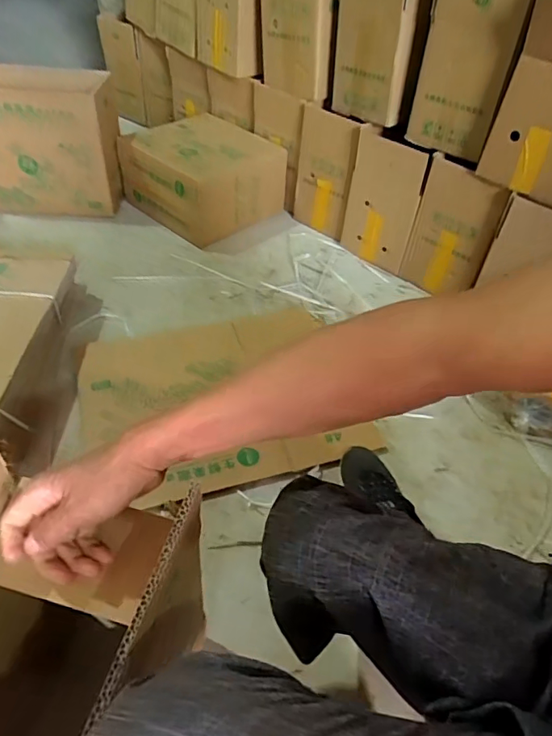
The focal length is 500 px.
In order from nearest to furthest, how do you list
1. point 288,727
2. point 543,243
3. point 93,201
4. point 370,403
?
point 288,727, point 370,403, point 543,243, point 93,201

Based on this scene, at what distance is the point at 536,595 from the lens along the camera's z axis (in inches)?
16.08

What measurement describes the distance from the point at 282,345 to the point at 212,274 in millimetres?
321

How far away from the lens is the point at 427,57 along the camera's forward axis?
1.01m

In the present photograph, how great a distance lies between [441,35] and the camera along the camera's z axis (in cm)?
96.9

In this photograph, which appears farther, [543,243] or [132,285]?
[132,285]

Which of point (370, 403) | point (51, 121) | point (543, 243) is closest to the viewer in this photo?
point (370, 403)

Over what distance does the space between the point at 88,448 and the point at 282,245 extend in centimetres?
80.0

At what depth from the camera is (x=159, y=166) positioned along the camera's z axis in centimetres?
135.2

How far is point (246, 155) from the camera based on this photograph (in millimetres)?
1413

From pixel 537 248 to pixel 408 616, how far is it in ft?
2.88

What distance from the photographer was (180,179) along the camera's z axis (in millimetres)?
1345

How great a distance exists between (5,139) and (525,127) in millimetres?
1250

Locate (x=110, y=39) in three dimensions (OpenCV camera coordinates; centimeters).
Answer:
(-60.2, -119.5, 183.1)

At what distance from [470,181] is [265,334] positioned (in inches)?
22.51

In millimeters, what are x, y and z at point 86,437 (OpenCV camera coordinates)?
(-362, 134, 964)

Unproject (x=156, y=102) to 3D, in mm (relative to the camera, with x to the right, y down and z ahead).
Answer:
(-458, -1017, 1928)

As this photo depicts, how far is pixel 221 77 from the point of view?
1.52 metres

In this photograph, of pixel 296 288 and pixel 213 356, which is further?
pixel 296 288

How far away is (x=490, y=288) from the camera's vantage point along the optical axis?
335mm

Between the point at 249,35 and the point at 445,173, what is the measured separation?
695 millimetres

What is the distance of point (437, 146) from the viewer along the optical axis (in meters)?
1.16
